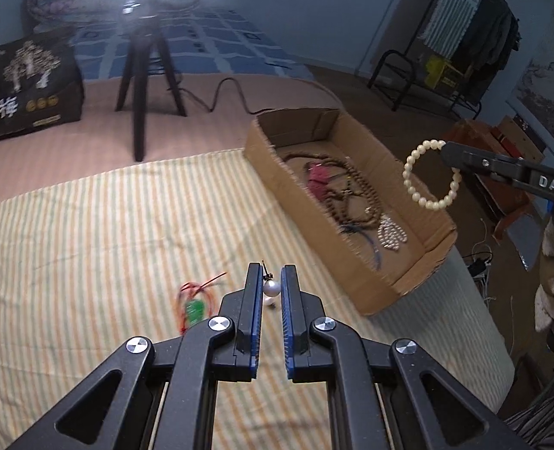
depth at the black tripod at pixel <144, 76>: 24.5 cm
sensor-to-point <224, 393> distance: 17.7 cm
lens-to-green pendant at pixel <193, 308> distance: 20.9 cm
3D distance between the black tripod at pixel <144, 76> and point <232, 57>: 43.9 cm
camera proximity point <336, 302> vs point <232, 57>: Point <336, 302>
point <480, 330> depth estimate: 28.8 cm
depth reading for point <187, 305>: 20.9 cm
